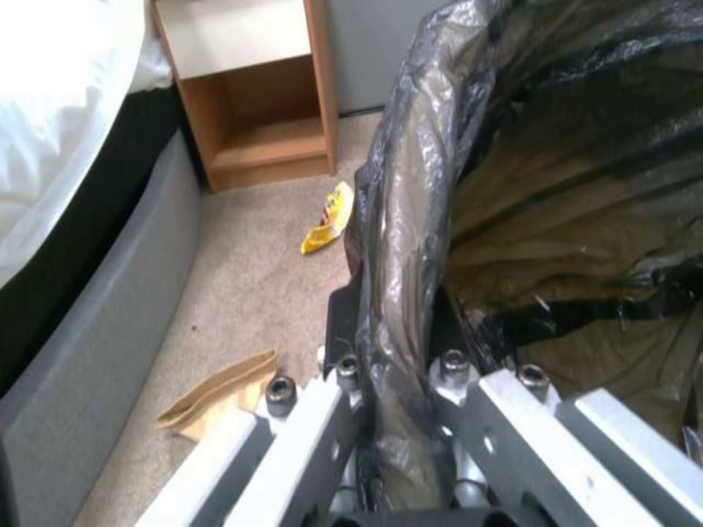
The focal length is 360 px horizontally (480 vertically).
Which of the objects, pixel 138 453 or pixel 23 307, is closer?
pixel 23 307

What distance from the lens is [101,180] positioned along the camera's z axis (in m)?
0.693

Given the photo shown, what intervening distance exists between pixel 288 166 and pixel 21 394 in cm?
80.4

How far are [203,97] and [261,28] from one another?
31.0 centimetres

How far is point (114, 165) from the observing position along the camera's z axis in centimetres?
73.3

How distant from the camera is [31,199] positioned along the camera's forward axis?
0.522m

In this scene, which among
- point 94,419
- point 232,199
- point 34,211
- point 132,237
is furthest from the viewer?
point 232,199

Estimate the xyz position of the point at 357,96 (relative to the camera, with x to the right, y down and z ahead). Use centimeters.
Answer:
(3.1, -48.2, 138.7)

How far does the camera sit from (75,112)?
57.4 cm

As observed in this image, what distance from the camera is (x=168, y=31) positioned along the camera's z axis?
3.117 feet

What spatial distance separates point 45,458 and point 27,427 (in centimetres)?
5.2

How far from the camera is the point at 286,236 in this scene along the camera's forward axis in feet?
3.271

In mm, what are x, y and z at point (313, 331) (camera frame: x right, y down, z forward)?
(-75, 103, 770)

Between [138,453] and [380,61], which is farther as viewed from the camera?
[380,61]

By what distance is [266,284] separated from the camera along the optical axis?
2.929 feet

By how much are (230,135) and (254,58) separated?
14.34 inches

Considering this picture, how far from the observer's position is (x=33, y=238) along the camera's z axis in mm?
530

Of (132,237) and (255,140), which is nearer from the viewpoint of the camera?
(132,237)

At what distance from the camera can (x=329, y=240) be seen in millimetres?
954

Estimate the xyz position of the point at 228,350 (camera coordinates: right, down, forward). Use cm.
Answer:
(-25.6, 13.5, 78.1)

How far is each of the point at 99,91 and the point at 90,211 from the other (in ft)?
0.522

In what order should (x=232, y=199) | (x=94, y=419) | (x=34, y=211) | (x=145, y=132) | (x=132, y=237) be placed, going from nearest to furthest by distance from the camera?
(x=34, y=211), (x=94, y=419), (x=132, y=237), (x=145, y=132), (x=232, y=199)

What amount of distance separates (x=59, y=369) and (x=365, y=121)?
109.4cm
